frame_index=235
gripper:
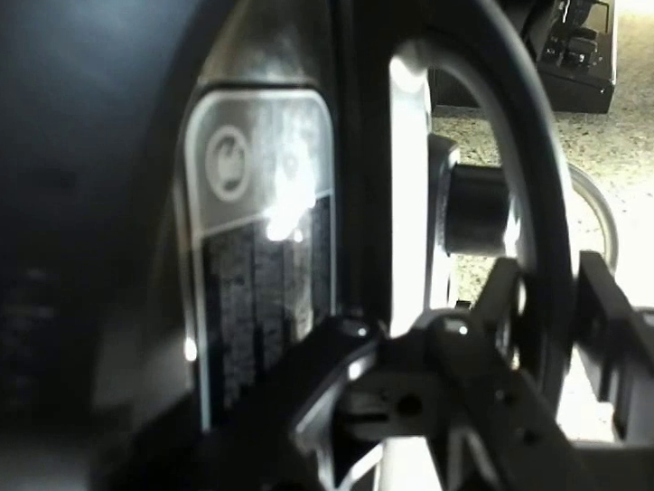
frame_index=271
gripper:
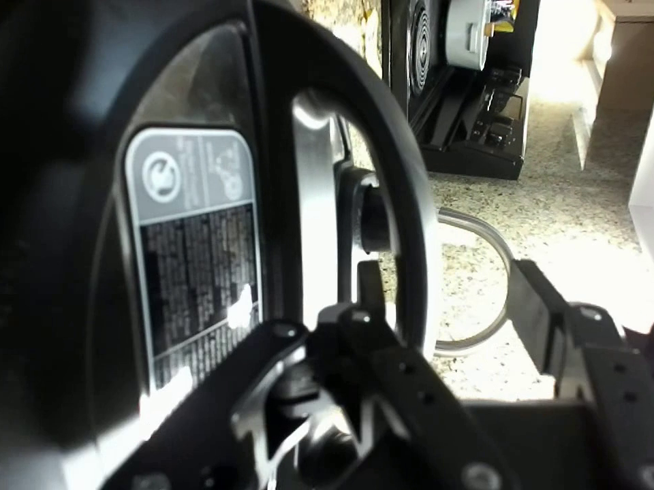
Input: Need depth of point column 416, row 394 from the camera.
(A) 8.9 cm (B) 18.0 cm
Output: (A) 8.9 cm
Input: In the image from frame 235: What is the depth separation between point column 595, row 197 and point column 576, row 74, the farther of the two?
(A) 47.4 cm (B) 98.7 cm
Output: (A) 47.4 cm
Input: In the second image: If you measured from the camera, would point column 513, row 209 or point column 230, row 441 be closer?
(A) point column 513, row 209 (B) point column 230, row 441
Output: (B) point column 230, row 441
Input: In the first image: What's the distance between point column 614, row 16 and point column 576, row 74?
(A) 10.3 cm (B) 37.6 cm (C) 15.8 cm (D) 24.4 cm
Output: (B) 37.6 cm
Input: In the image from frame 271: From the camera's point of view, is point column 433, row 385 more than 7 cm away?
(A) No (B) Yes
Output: (B) Yes
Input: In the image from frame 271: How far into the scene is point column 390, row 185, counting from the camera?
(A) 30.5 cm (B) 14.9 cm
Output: (B) 14.9 cm
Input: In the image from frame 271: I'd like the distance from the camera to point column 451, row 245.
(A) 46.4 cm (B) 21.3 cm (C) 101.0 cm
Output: (C) 101.0 cm
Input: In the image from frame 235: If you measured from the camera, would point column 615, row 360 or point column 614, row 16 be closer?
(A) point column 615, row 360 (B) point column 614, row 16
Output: (A) point column 615, row 360
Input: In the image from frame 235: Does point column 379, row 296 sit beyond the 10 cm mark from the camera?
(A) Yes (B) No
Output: (A) Yes
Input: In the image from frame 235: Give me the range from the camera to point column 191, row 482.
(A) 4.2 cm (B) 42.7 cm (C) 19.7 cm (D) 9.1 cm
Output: (D) 9.1 cm
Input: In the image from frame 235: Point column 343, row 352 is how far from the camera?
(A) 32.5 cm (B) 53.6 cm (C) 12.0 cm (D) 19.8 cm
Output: (C) 12.0 cm
